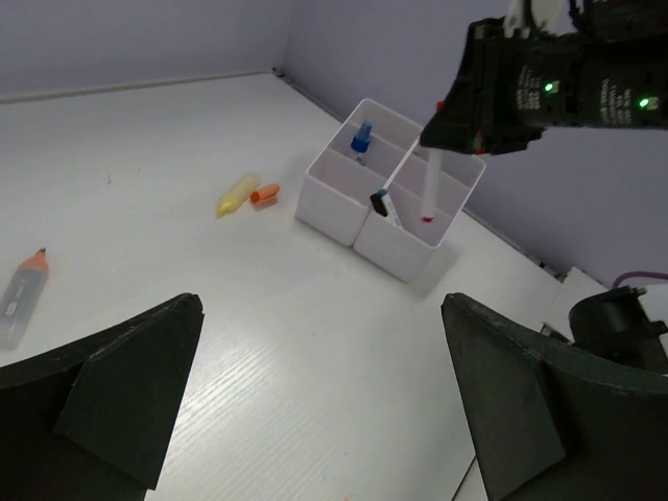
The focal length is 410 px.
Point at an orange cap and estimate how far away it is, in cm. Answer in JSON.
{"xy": [267, 193], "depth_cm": 54.0}
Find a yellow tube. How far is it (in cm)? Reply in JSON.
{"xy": [246, 185], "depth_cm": 54.8}
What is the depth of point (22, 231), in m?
0.398
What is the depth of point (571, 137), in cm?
62.4
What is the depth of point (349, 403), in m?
0.388
